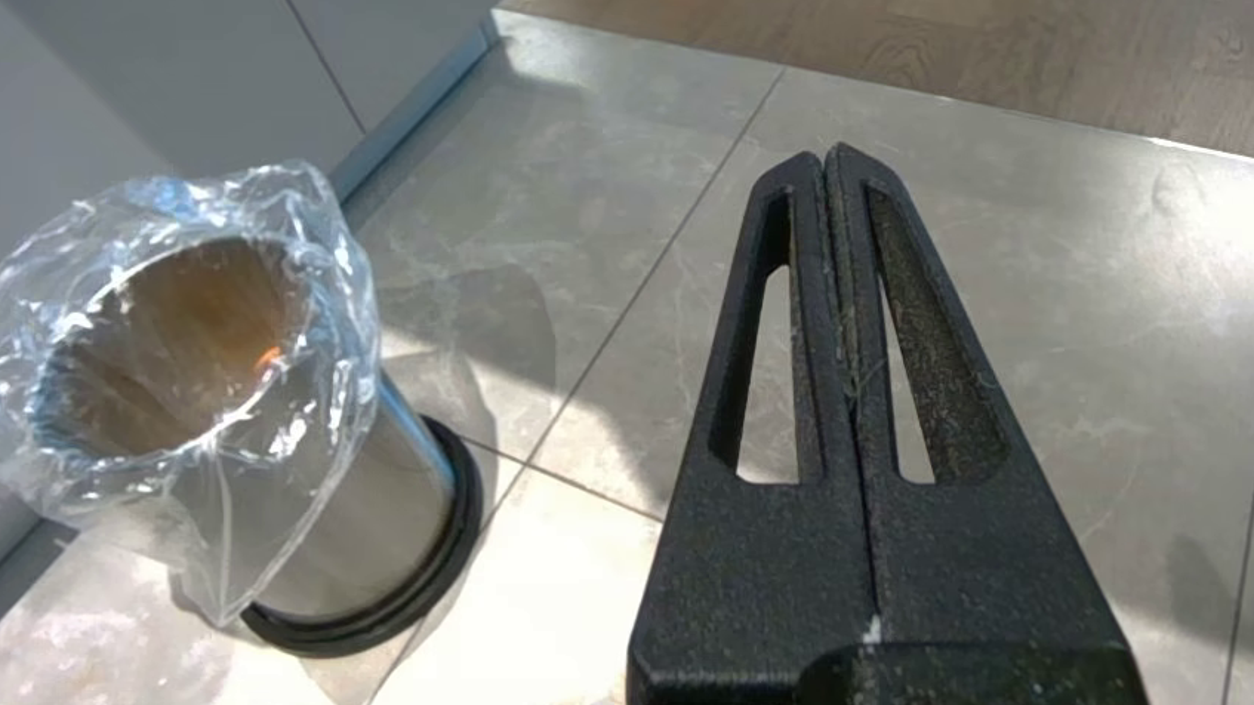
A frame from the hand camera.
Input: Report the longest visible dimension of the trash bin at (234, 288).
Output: Approximately 39.3 centimetres.
